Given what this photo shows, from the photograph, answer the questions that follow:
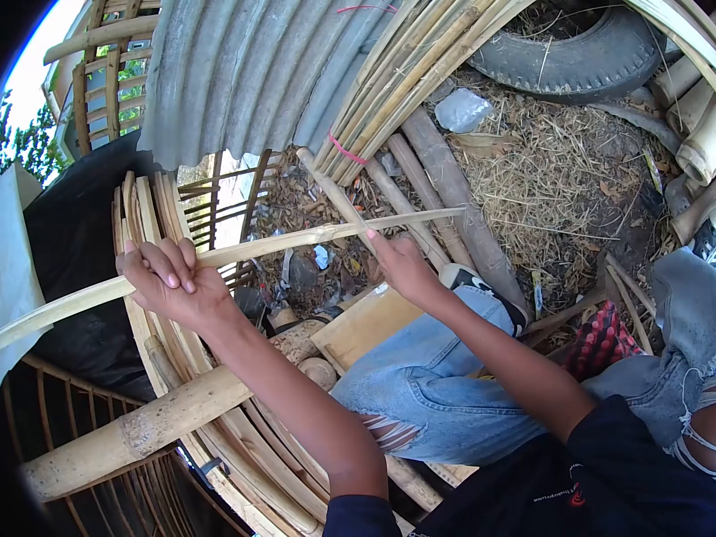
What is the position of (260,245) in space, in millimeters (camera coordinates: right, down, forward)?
(-105, -24, 283)

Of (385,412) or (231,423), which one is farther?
(231,423)

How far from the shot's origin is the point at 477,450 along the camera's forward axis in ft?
1.090

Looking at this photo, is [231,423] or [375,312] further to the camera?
[375,312]

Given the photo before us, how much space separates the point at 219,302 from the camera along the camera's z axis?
0.766ft

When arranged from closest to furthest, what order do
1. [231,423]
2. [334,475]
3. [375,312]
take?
[334,475]
[231,423]
[375,312]

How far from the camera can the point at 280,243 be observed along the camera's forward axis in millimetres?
304

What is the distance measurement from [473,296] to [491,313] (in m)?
0.061

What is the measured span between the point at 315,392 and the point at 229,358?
0.102 meters

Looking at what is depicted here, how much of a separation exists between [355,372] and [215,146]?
0.762 meters

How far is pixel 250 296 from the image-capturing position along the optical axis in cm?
204.8

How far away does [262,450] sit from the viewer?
1.669 feet

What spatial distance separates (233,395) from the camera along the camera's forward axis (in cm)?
44.6

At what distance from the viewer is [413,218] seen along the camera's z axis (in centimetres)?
47.8

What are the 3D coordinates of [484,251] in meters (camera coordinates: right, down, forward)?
(0.311, -0.043, 0.624)

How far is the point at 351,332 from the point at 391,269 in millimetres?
326

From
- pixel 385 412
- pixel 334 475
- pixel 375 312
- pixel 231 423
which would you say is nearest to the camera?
pixel 334 475

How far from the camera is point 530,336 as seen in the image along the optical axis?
66.4 cm

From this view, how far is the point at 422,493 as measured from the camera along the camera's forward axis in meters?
0.541

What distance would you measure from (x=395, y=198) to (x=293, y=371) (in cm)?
64.6

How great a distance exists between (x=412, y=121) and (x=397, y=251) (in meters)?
0.456

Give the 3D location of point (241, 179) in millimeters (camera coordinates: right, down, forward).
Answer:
(-1729, -1267, 3609)
